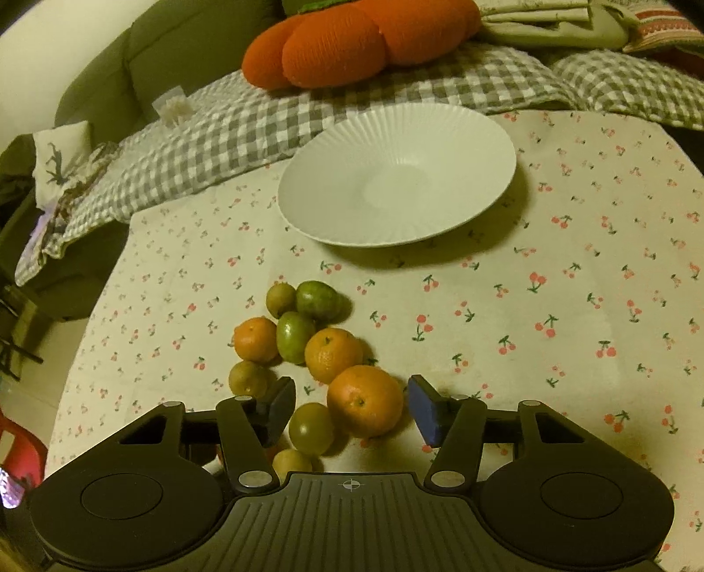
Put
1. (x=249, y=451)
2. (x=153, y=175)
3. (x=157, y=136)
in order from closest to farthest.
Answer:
(x=249, y=451) → (x=153, y=175) → (x=157, y=136)

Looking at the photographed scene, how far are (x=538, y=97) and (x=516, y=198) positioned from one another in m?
0.16

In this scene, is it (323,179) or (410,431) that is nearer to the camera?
(410,431)

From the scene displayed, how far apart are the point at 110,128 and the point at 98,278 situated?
60.4 cm

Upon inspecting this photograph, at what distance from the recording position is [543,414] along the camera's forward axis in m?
0.08

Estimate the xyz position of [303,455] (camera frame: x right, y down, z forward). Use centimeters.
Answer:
(-2.9, 8.9, 17.7)

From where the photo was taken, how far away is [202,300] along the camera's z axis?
0.972ft

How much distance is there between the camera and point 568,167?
0.24m

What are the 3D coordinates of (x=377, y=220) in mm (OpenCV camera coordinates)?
(19, -68, 261)

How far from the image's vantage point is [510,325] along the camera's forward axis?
0.617 ft

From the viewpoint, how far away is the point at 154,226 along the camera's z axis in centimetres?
43.2

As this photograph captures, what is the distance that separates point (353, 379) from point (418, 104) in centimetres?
29.1

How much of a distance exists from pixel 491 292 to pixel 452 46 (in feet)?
1.04

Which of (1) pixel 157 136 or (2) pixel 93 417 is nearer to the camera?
(2) pixel 93 417

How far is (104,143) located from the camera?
75.0cm

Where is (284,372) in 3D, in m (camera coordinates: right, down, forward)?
(-0.049, 0.048, 0.224)

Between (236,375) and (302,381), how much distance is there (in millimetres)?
45

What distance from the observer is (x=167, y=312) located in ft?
1.00

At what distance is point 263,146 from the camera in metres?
0.38

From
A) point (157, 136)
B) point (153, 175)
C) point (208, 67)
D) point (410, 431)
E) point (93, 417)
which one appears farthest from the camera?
point (208, 67)

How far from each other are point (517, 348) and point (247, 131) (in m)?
0.41

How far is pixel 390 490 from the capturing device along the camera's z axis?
0.179ft

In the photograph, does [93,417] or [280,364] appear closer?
[280,364]
